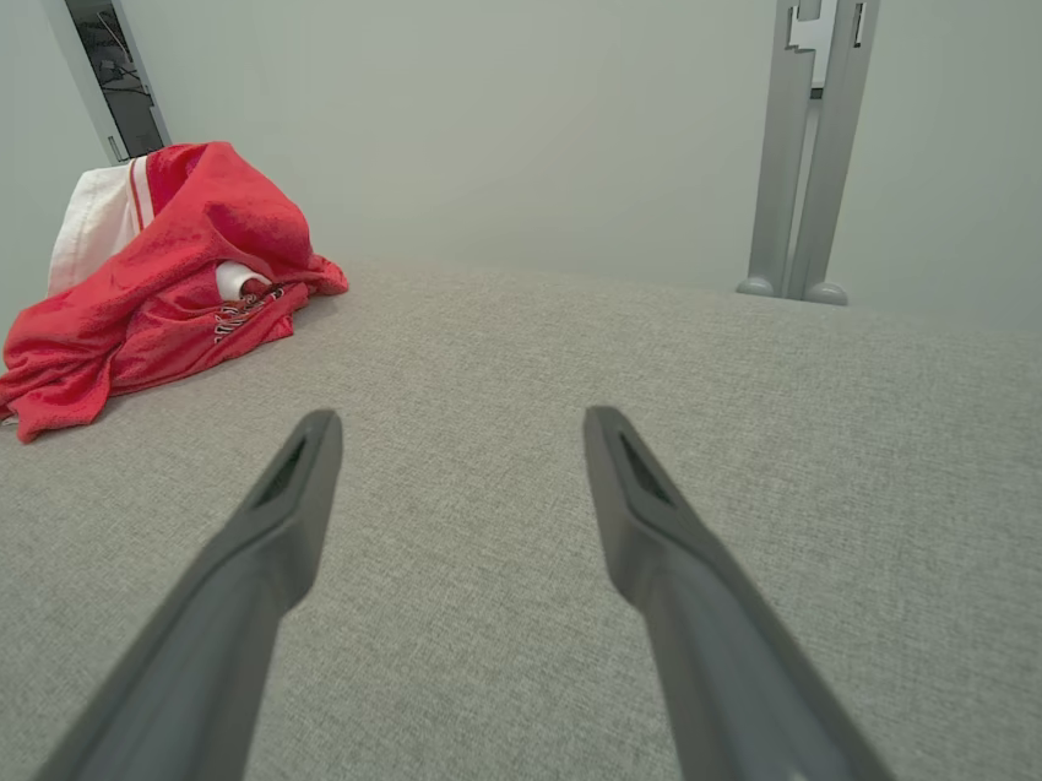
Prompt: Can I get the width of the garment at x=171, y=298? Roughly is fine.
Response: 21 cm

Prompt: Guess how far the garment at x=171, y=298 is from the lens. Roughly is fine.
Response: 37 cm

